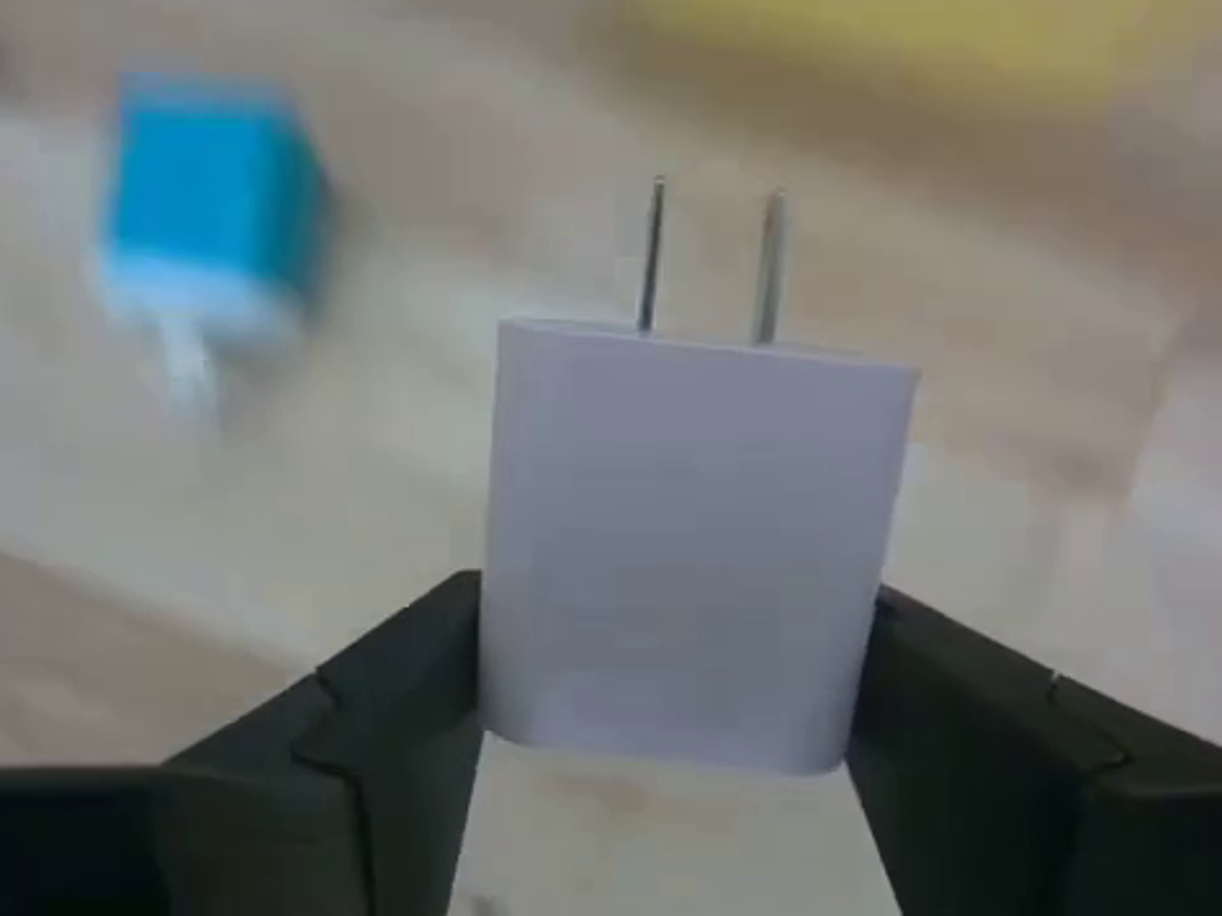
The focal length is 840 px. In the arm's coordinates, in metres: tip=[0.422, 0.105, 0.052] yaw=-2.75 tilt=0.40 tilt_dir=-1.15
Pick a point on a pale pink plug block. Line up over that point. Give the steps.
Pale pink plug block: pixel (690, 515)
Going straight down, the gripper lands at: (654, 599)
Gap right in the picture ≈ 0.001 m
Gap up in the picture ≈ 0.011 m
Picture right, in the arm's axes = (cos(yaw), sin(yaw)) = (cos(-2.75), sin(-2.75)) = (-0.924, -0.382)
Picture up, in the arm's axes = (-sin(yaw), cos(yaw)) = (0.382, -0.924)
Move = gap right × picture right + gap up × picture up = 0.001 × (-0.924, -0.382) + 0.011 × (0.382, -0.924) = (0.003, -0.011) m
Target = tip + move = (0.422, 0.105) + (0.003, -0.011) = (0.425, 0.094) m
Distance to move = √(0.003² + (-0.011)²) = 0.011 m
Lined up before the move (within 0.02 m)? 0.011 < 0.02, so yes
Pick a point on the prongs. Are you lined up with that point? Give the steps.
Prongs: pixel (770, 268)
Going straight down, the gripper lands at: (654, 599)
Gap right in the picture ≈ 0.031 m
Gap up in the picture ≈ 0.062 m
Picture right, in the arm's axes = (cos(yaw), sin(yaw)) = (cos(-2.75), sin(-2.75)) = (-0.924, -0.382)
Picture up, in the arm's axes = (-sin(yaw), cos(yaw)) = (0.382, -0.924)
Move = gap right × picture right + gap up × picture up = 0.031 × (-0.924, -0.382) + 0.062 × (0.382, -0.924) = (-0.005, -0.069) m
Target = tip + move = (0.422, 0.105) + (-0.005, -0.069) = (0.417, 0.036) m
Distance to move = √((-0.005)² + (-0.069)²) = 0.069 m
Lined up (within 0.02 m)? 0.069 ≥ 0.02, so no
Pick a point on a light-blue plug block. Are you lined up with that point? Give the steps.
Light-blue plug block: pixel (212, 209)
Going straight down, the gripper lands at: (654, 599)
Gap right in the picture ≈ -0.075 m
Gap up in the picture ≈ 0.064 m
Picture right, in the arm's axes = (cos(yaw), sin(yaw)) = (cos(-2.75), sin(-2.75)) = (-0.924, -0.382)
Picture up, in the arm's axes = (-sin(yaw), cos(yaw)) = (0.382, -0.924)
Move = gap right × picture right + gap up × picture up = -0.075 × (-0.924, -0.382) + 0.064 × (0.382, -0.924) = (0.094, -0.030) m
Target = tip + move = (0.422, 0.105) + (0.094, -0.030) = (0.516, 0.075) m
Distance to move = √(0.094² + (-0.030)²) = 0.099 m
Lined up (within 0.02 m)? 0.099 ≥ 0.02, so no
